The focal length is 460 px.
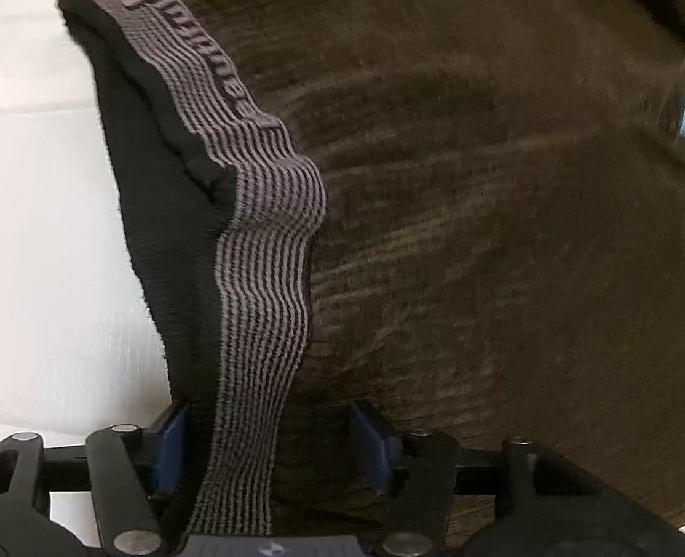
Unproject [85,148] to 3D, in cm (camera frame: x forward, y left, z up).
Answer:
(17.4, 11.2, 6.0)

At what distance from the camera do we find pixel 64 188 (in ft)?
0.551

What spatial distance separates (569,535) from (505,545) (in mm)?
12

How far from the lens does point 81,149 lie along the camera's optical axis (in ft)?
0.569

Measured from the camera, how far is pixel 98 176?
0.567 feet

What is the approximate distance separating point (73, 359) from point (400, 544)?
0.150m

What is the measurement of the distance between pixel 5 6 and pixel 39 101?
0.094 meters

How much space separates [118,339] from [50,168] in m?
0.085

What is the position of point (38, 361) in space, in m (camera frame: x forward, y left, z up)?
(0.151, 0.121, -0.033)

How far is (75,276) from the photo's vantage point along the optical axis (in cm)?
16.2

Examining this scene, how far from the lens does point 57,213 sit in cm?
16.5

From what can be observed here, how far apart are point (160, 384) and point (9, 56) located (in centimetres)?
19.4

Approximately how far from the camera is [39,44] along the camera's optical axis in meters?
0.179

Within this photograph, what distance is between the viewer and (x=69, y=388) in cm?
15.2

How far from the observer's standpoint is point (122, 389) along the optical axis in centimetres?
15.6

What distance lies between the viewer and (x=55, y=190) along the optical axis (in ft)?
0.547

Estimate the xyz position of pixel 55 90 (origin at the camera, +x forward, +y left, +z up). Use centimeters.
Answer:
(17.6, 13.6, 9.5)

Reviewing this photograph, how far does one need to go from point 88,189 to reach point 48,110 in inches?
2.06
